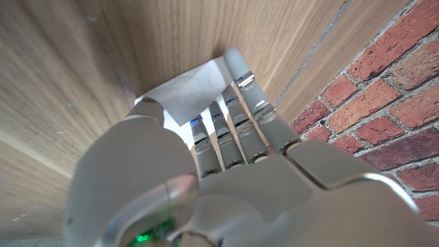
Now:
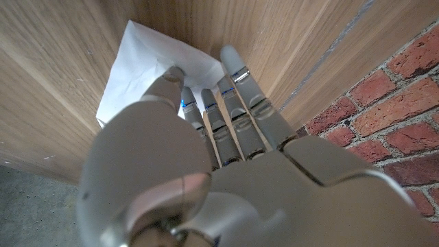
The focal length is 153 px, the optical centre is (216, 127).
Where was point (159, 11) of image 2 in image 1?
[146, 57]
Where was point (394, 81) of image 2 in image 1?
[355, 84]
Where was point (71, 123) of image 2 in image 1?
[48, 176]
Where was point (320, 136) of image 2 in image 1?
[301, 136]
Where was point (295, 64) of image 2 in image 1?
[274, 82]
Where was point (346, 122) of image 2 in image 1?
[321, 122]
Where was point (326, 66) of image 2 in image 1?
[300, 79]
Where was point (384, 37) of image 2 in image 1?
[343, 49]
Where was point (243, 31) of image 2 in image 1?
hidden
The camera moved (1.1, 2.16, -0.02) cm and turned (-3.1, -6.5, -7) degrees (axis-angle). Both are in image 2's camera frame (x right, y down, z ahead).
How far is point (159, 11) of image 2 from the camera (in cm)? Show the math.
Match in image 1: (146, 57)
Lens distortion: small, but non-square pixels can throw off triangulation
Estimated depth ≈ 11.6 cm
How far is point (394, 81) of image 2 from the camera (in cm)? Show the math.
Match in image 1: (355, 84)
Lens distortion: small
Without the rotation = (355, 84) rotated by (3.1, 6.5, 7) degrees = (399, 90)
Shift in y = 90 − 81 = 9 px, too small to triangulate
Estimated depth ≈ 37.6 cm
